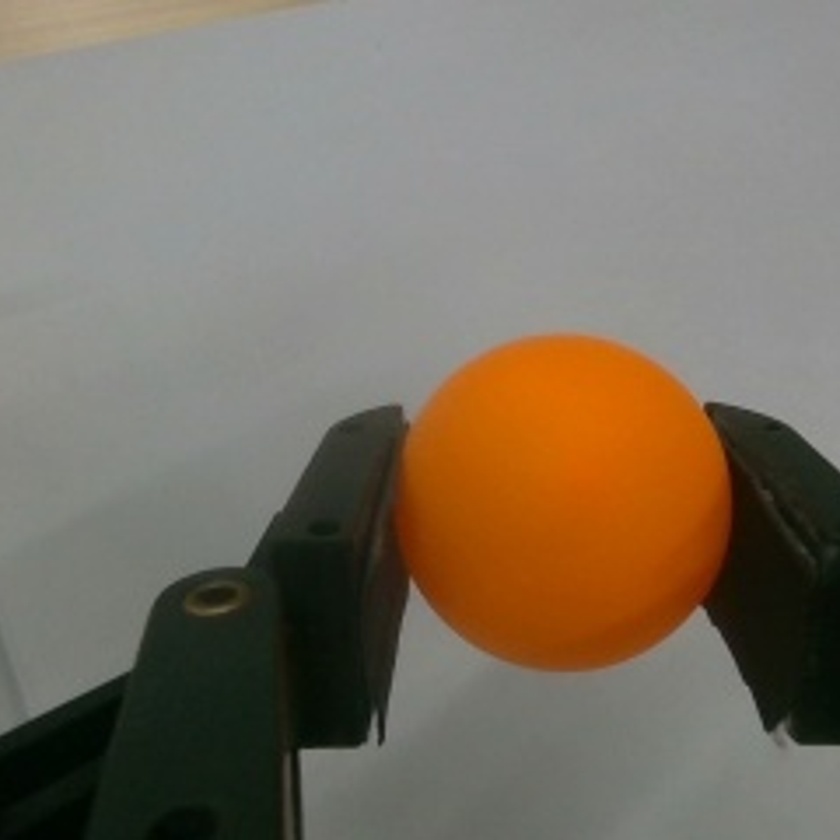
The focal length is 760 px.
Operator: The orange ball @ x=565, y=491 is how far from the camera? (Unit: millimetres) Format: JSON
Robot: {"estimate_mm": 67}
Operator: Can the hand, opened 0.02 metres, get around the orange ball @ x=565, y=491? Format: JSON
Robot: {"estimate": false}
